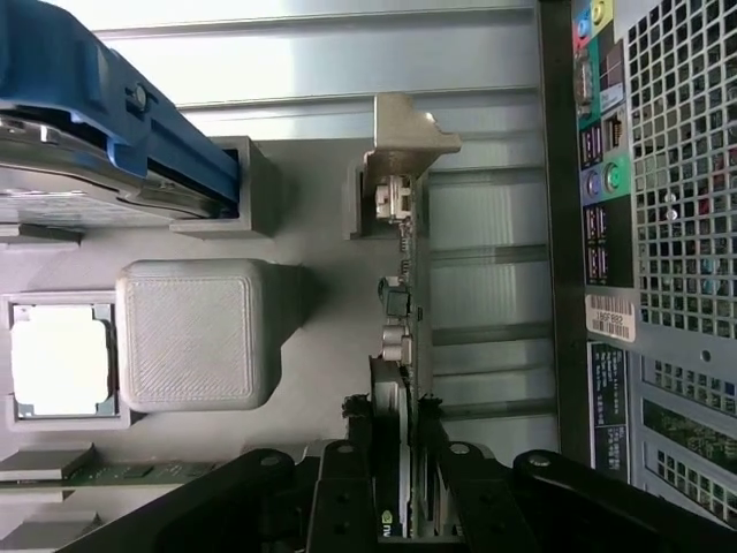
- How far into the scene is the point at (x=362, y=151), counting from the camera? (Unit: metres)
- about 0.222 m
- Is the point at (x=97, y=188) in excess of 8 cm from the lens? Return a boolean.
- true
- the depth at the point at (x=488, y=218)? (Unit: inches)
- about 8.9 in
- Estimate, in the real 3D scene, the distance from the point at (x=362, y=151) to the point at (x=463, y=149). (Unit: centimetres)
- about 5.1 cm
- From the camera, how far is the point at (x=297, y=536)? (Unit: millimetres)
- about 96 mm
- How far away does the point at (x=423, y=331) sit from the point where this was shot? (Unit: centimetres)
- about 22.2 cm
